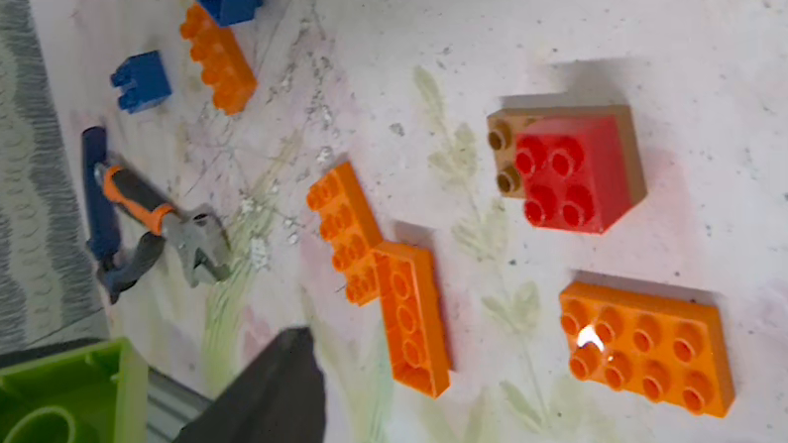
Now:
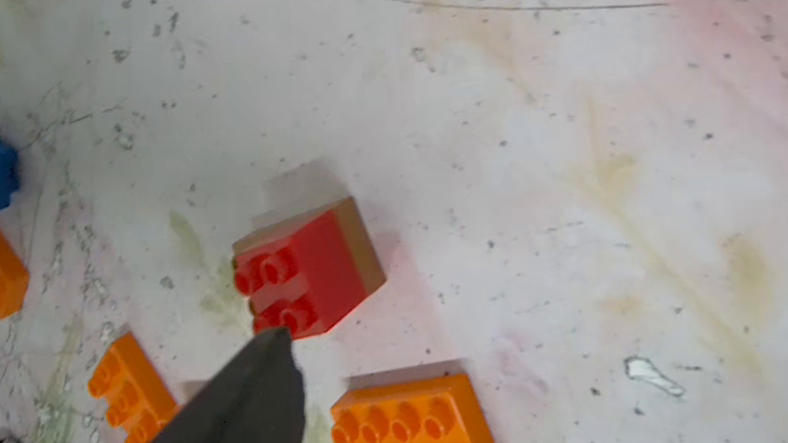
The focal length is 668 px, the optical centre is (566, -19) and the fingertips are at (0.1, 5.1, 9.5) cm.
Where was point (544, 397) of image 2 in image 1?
out of view
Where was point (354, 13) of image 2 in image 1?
out of view
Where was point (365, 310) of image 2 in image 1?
[626, 218]
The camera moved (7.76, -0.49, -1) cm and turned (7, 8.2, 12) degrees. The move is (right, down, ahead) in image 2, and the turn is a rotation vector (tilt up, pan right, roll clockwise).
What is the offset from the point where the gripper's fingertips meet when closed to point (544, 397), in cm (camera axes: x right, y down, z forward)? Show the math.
In image 1: out of view, so can't triangulate
Depth ≈ 21.7 cm
Right of the camera ≈ -0.7 cm
Down from the camera ≈ 12.7 cm
Offset = (right, down, depth) - fingertips = (-0.7, 12.7, 21.7) - (0.1, 5.1, 9.5) = (-0.8, 7.6, 12.2) cm
If I closed now, would that point be between the fingertips? no
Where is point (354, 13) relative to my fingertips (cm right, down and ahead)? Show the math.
In image 1: out of view, so can't triangulate
Depth ≈ 22.6 cm
Right of the camera = (x - centre x) × depth / focal length = (354 - 566) × 22.6 / 668 = -7.2 cm
Down from the camera = (y - centre y) × depth / focal length = (13 - (-19)) × 22.6 / 668 = 1.1 cm
Offset = (right, down, depth) - fingertips = (-7.2, 1.1, 22.6) - (0.1, 5.1, 9.5) = (-7.3, -4.0, 13.1) cm
If I closed now, would that point be between the fingertips? no
